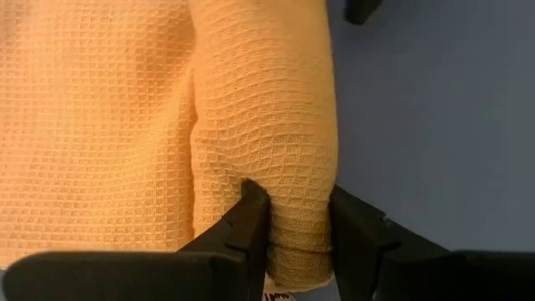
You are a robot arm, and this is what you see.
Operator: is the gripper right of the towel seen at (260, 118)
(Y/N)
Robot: Y
